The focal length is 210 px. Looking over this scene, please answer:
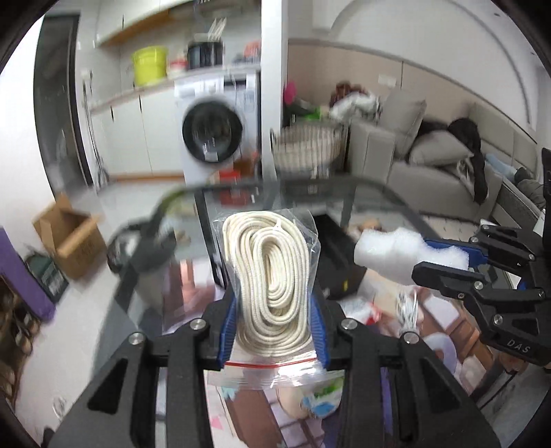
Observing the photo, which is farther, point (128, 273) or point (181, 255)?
point (181, 255)

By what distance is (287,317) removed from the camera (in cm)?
10.4

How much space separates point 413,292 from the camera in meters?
0.278

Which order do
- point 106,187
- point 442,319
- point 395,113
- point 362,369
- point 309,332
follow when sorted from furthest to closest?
point 106,187 > point 395,113 > point 442,319 > point 309,332 > point 362,369

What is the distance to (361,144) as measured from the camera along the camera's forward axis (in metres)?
1.162

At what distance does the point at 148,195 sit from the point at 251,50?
1.480 meters

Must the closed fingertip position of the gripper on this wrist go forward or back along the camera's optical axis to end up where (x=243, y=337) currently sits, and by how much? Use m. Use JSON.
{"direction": "back", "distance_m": 0.024}

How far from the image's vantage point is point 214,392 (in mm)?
175

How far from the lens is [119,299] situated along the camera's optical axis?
10.68 inches

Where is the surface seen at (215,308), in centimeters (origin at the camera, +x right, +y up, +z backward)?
(-2.7, -3.6, -9.0)

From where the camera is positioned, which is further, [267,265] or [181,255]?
[181,255]

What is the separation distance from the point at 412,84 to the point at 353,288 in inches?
82.34

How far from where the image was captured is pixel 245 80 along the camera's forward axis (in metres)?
1.084

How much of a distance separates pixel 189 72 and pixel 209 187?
117.7cm

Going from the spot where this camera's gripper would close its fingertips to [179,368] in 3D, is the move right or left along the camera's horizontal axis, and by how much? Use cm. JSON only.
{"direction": "left", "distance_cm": 3.0}

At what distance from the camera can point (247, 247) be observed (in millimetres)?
113

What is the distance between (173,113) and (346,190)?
4.691 ft

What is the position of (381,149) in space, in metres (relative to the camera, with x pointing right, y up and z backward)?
(0.618, 0.464, -1.049)

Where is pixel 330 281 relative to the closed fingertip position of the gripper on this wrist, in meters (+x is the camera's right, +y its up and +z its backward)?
(0.066, -0.025, -0.104)

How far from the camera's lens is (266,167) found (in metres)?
1.473

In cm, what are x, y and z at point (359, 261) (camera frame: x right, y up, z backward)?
(6.5, -2.4, -15.1)

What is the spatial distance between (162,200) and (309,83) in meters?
1.632

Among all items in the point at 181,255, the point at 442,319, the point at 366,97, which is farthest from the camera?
the point at 366,97

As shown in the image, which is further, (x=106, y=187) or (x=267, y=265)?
(x=106, y=187)

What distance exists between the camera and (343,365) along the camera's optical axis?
0.063 meters

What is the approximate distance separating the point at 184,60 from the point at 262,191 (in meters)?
1.463

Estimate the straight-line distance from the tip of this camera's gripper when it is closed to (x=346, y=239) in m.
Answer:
0.179
